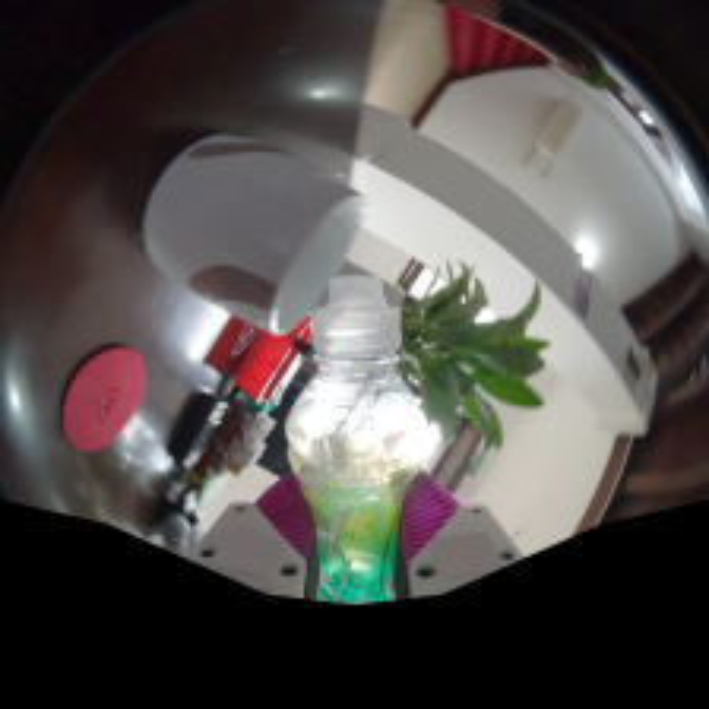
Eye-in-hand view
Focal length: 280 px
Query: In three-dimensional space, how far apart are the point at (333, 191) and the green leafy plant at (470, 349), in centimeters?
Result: 42.5 cm
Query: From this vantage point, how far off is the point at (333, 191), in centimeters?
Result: 9.7 cm
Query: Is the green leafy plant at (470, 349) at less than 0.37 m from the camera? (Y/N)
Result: N
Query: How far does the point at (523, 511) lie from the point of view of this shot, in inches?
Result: 88.7 in
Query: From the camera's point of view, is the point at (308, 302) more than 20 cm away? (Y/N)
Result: N
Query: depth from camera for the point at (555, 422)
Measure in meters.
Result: 2.635 m
